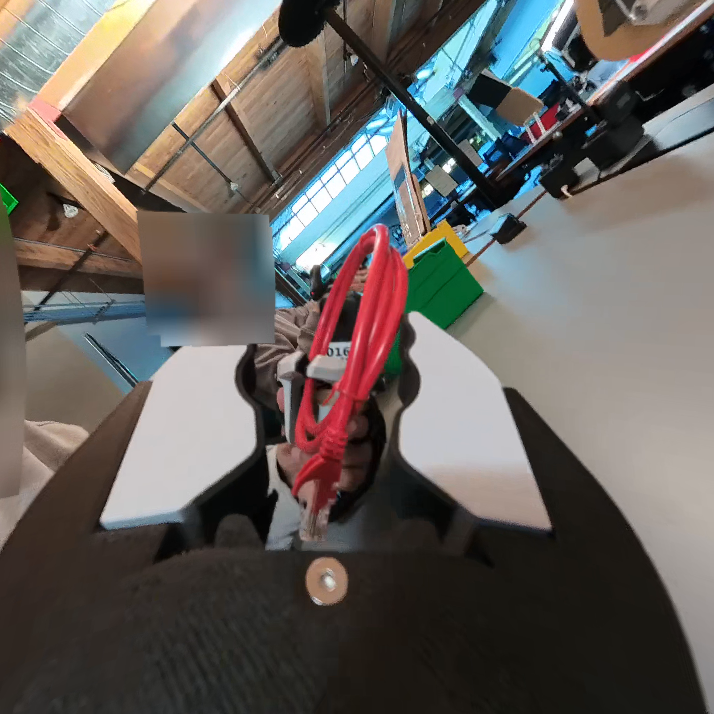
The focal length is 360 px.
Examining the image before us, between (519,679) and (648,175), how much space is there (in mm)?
553

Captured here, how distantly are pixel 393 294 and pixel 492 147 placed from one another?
5.494 meters

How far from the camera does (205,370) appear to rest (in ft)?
0.305

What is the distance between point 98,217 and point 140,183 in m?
1.845

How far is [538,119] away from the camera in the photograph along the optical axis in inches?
92.52

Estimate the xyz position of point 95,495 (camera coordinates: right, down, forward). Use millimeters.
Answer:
(-48, 25, 63)

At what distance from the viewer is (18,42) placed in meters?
1.370

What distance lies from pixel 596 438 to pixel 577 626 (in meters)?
0.169

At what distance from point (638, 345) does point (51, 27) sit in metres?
2.451

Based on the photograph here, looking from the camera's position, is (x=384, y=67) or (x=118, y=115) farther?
(x=118, y=115)

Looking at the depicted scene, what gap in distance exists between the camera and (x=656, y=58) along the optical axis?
146.5 cm

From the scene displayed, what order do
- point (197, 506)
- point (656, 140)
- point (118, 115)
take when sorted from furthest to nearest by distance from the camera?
point (118, 115) → point (656, 140) → point (197, 506)

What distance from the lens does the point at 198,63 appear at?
6.397 ft

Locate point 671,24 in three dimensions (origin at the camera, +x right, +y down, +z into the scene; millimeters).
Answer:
(209, -225, 243)

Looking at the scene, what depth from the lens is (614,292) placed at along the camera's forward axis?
29.1 cm

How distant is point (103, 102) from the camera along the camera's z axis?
1940 millimetres

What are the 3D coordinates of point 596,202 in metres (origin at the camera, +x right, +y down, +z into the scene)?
(0.314, -0.210, 0.492)

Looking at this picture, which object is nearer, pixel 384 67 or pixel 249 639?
pixel 249 639

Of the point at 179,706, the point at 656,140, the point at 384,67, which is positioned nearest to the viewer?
the point at 179,706

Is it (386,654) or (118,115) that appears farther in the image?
(118,115)

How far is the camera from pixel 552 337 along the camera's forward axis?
30.9 centimetres

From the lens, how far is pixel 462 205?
393.0 centimetres
